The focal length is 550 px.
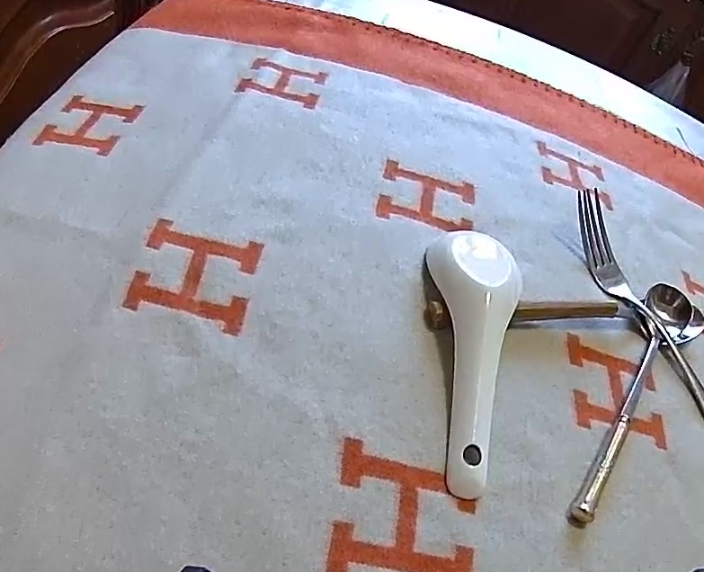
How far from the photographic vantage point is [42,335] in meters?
0.174

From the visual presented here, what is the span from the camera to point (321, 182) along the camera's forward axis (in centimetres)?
24.8

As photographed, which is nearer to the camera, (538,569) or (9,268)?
(538,569)

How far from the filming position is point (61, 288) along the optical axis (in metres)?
0.187

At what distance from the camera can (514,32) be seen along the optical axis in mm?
452

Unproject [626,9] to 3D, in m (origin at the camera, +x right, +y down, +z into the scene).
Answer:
(0.439, -0.517, 0.803)

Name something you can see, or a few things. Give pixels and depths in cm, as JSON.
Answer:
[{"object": "fork", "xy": [605, 261], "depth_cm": 25.6}, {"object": "white ceramic spoon", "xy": [475, 357], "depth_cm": 18.9}]

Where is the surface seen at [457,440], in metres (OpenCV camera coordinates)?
(0.034, 0.050, 0.174)

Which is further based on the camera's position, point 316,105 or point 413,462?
point 316,105

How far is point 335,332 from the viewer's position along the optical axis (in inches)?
7.77

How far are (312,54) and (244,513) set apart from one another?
10.85 inches

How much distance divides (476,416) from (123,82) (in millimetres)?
255

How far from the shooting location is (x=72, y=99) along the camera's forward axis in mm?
262

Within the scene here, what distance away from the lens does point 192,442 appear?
16.1 cm

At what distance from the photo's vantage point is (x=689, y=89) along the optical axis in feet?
2.849

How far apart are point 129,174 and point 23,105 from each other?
239mm

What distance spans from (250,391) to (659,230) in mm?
255

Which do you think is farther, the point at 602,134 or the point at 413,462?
the point at 602,134
